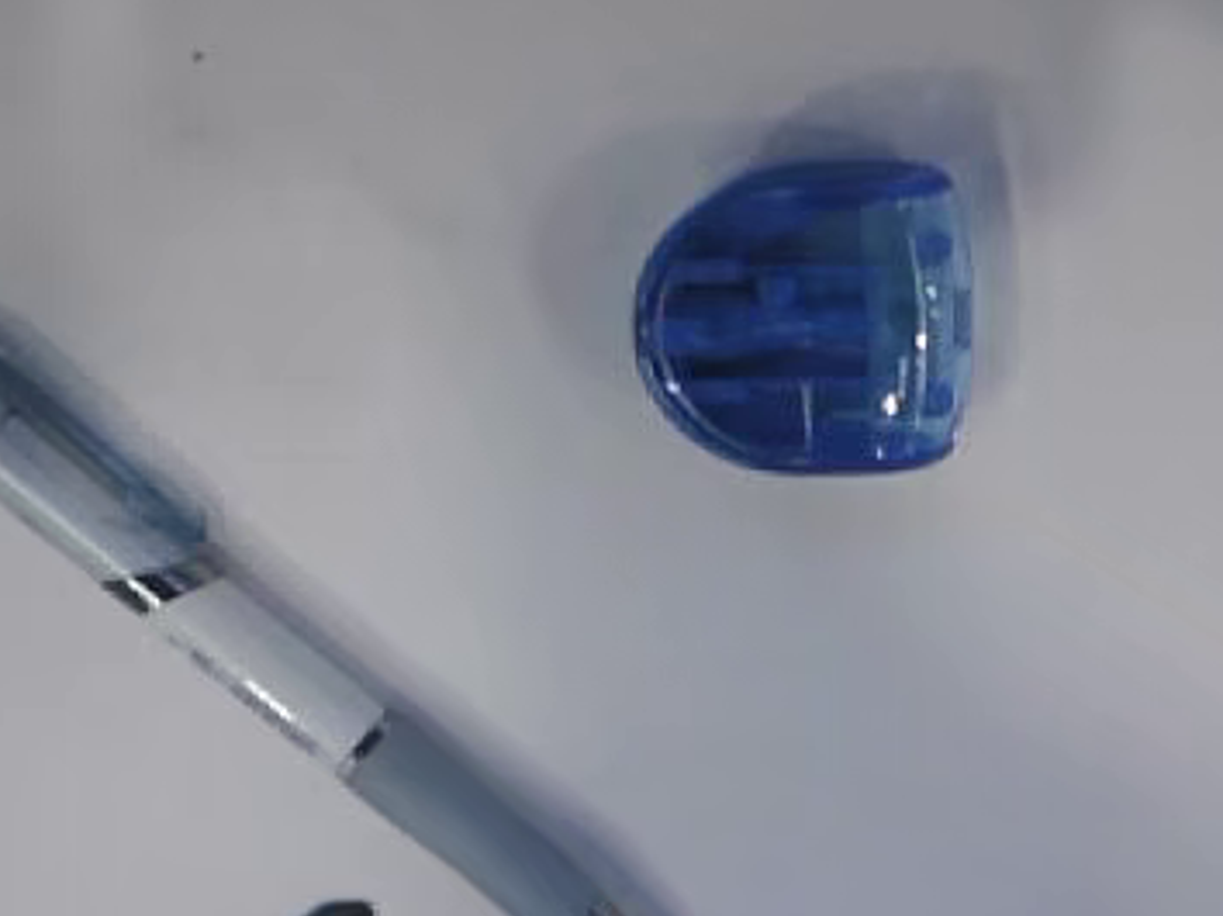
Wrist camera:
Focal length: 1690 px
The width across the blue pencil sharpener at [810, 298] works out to 1.6 inches.
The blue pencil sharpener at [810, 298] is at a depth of 7.9 inches.
